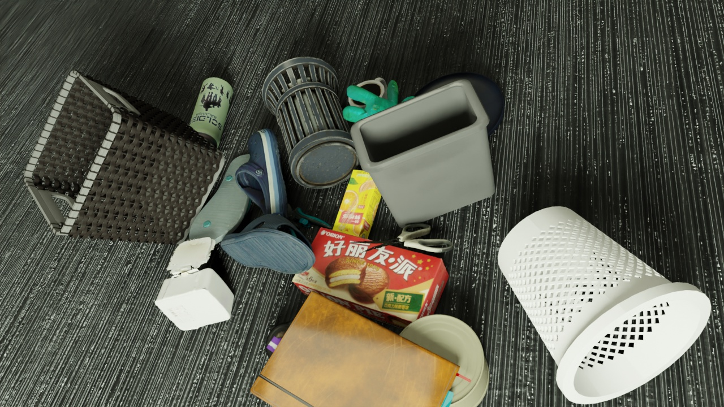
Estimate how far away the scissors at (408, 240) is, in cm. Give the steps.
Edge pixels: (351, 242), (452, 243)
Actual span across the view ≈ 16.6 cm
Span in the image = √((452 − 351)² + (243 − 242)²) = 101 px
Focal length ≈ 520 px
Depth = focal length × actual span ÷ span in the image = 520 × 16.6 ÷ 101 = 85.5 cm
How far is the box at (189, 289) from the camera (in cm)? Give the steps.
Edge pixels: (194, 239), (194, 329)
Actual span across the view ≈ 16.4 cm
Span in the image = 329 − 239 = 90 px
Depth = focal length × actual span ÷ span in the image = 520 × 16.4 ÷ 90 = 94.8 cm
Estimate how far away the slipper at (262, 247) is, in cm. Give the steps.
Edge pixels: (220, 242), (315, 259)
Actual span across the view ≈ 16.9 cm
Span in the image = √((315 − 220)² + (259 − 242)²) = 97 px
Depth = focal length × actual span ÷ span in the image = 520 × 16.9 ÷ 97 = 90.6 cm
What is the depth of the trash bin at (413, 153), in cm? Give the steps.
Edge pixels: (362, 168), (488, 117)
Actual span across the view ≈ 22.1 cm
Span in the image = √((488 − 362)² + (168 − 117)²) = 136 px
Depth = focal length × actual span ÷ span in the image = 520 × 22.1 ÷ 136 = 84.5 cm
